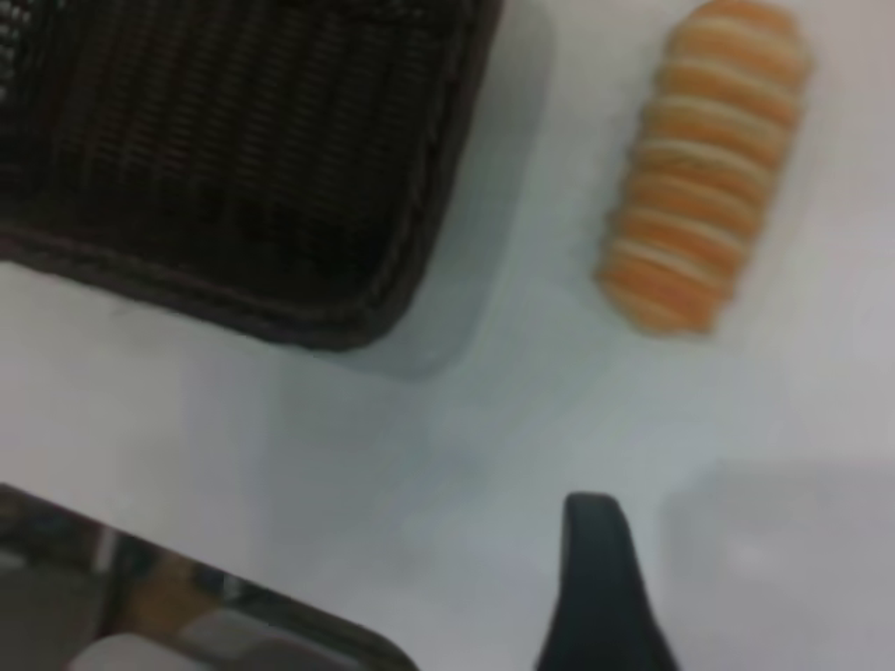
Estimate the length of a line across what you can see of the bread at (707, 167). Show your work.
True span ≈ 5.9 cm
Edge pixels: (635, 142), (773, 190)
Span in the image = √((773 − 635)² + (190 − 142)²) = 146 px
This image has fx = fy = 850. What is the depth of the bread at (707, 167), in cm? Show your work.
Distance from the camera = focal length × true span ÷ span in the image = 850 × 5.9 ÷ 146 = 34.3 cm
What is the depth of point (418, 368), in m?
0.401
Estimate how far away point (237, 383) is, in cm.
42.4
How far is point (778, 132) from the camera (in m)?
0.347
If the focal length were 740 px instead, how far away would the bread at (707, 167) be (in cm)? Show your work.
Distance from the camera = focal length × true span ÷ span in the image = 740 × 5.9 ÷ 146 = 29.9 cm
